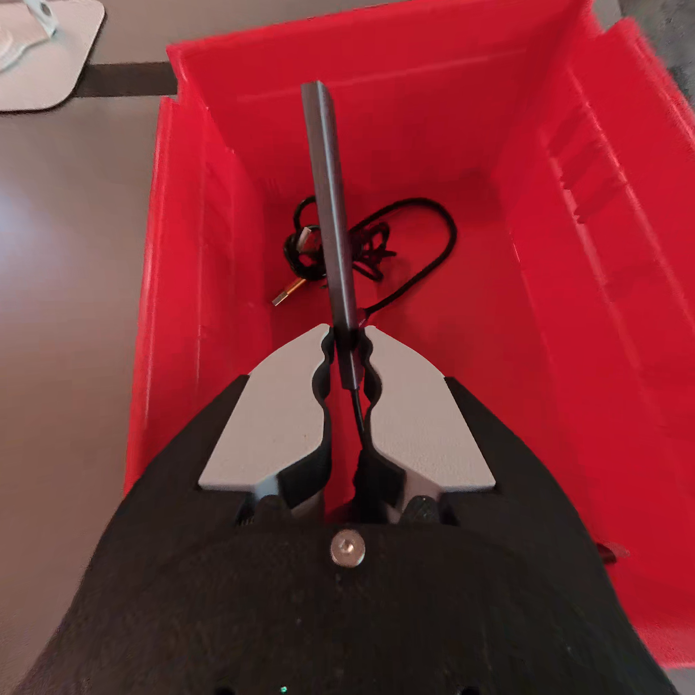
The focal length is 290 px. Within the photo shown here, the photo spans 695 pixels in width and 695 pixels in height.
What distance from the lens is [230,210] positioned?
178mm

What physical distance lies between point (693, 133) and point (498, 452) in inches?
5.89

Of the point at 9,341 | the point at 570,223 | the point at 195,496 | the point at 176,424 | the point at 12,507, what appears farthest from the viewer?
the point at 9,341

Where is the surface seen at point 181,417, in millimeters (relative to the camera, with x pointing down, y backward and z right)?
(28, -116, -66)

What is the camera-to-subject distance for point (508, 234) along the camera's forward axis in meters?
0.217

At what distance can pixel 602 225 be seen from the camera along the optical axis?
5.82 inches

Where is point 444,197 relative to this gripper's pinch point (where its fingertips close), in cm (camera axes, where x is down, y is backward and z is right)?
(-10.9, -8.4, 7.6)

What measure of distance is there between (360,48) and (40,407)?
12.02 inches

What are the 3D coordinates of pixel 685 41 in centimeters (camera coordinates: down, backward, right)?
(-121.7, -116.0, 134.3)

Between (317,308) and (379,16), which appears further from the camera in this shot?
(317,308)

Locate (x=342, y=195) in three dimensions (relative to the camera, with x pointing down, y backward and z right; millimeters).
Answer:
(-63, -120, -2)

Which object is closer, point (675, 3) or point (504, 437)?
point (504, 437)

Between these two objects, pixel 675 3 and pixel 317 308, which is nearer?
pixel 317 308

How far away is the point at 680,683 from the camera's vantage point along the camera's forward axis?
0.474 feet

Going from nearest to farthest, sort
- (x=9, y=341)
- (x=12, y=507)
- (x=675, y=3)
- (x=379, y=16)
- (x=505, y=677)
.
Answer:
1. (x=505, y=677)
2. (x=379, y=16)
3. (x=12, y=507)
4. (x=9, y=341)
5. (x=675, y=3)

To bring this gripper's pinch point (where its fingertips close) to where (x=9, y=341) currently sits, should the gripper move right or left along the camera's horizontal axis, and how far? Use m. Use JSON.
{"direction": "left", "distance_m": 0.259}

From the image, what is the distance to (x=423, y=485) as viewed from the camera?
6.4cm

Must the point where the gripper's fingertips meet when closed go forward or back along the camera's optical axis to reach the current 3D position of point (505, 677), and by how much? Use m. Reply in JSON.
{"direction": "back", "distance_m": 0.107}

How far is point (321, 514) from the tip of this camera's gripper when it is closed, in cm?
11.3

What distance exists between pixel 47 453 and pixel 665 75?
39.1 cm

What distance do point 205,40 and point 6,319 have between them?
0.826 ft

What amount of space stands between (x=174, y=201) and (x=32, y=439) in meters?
0.206

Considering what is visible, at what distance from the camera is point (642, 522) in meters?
0.143

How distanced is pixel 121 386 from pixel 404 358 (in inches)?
8.32

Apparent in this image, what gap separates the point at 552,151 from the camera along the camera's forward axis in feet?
0.570

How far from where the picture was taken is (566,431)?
0.585 feet

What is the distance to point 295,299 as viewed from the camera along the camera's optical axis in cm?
21.5
